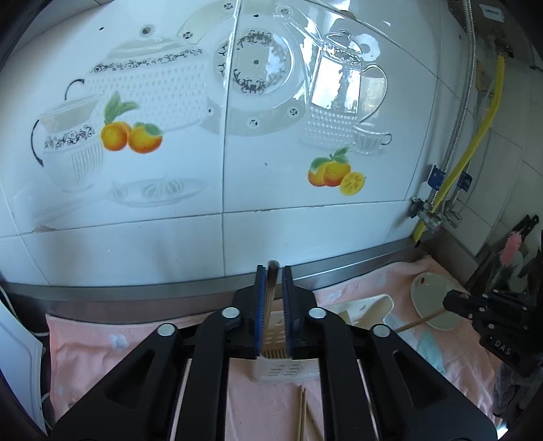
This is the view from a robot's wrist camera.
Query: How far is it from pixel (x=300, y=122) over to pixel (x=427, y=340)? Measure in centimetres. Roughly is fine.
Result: 50 centimetres
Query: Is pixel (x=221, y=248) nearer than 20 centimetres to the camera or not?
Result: no
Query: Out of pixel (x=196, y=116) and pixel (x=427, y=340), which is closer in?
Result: pixel (x=196, y=116)
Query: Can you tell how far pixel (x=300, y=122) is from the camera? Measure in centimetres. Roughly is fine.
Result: 20 centimetres
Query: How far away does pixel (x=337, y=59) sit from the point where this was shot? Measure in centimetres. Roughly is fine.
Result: 17 centimetres
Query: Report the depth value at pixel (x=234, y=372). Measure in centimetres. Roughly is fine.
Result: 26 centimetres
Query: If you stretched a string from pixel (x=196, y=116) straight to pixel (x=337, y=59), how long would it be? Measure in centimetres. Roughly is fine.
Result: 16 centimetres
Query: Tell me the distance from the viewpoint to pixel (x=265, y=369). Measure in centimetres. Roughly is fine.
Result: 20 centimetres
